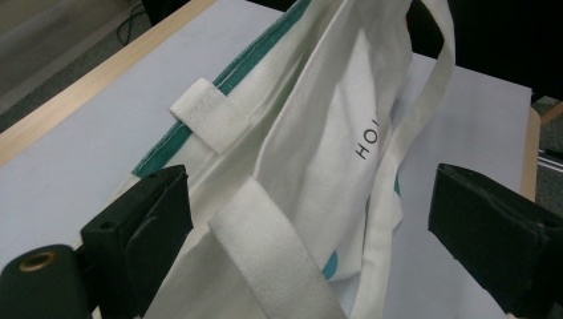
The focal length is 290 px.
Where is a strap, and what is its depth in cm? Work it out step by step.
Location: (255, 233)
Edge pixels: (245, 281), (302, 244)
Apparent span = √((302 − 245)² + (281 − 244)²) = 68 px
Real span ≈ 1.9 cm
Distance from the camera = focal length × real span ÷ apparent span = 290 × 1.9 ÷ 68 = 8.1 cm
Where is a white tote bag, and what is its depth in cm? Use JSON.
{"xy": [284, 141], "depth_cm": 12.2}
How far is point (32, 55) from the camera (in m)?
1.403
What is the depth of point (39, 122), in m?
0.364
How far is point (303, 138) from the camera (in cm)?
13.9
